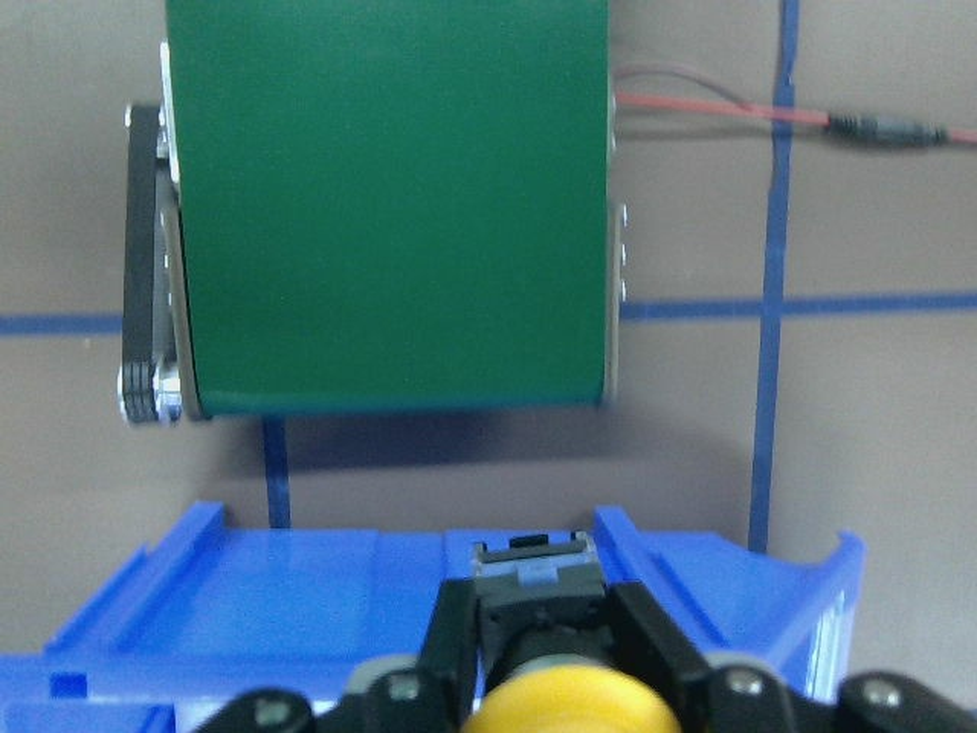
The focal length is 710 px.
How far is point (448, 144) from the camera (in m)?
0.247
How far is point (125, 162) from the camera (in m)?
0.307
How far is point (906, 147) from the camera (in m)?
0.333
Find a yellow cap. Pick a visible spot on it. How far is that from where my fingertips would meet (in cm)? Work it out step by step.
Where the fingertips would meet: at (543, 622), depth ≈ 16.0 cm
Yellow cap: at (571, 698), depth ≈ 12.0 cm
Ahead = object depth - fingertip depth = 12.0 - 16.0 = -4.0 cm
Right of the fingertips ≈ 0.2 cm
Down from the fingertips ≈ -0.2 cm
Total distance = √(ahead² + right² + down²) = √((-4.0)² + 0.2² + (-0.2)²) = 4.0 cm
